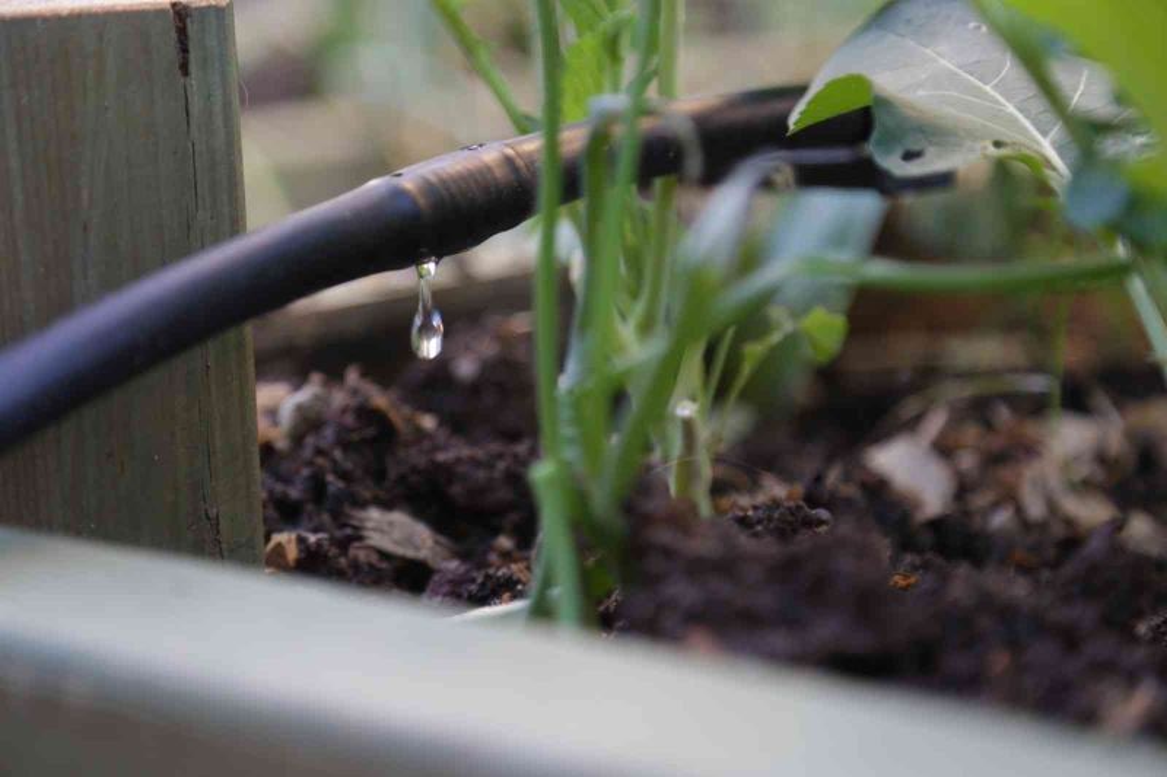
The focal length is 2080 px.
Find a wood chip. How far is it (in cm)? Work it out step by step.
Pixel: (915, 471)
Opposite edges: (892, 438), (947, 510)
Size in the image = √((947 − 892)² + (510 − 438)²) = 91 px
True size ≈ 2.3 cm
Depth = focal length × true size / size in the image = 2080 × 2.3 / 91 = 52.6 cm
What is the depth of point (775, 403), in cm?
62.4
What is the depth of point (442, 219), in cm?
34.3
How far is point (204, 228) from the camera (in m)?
0.37
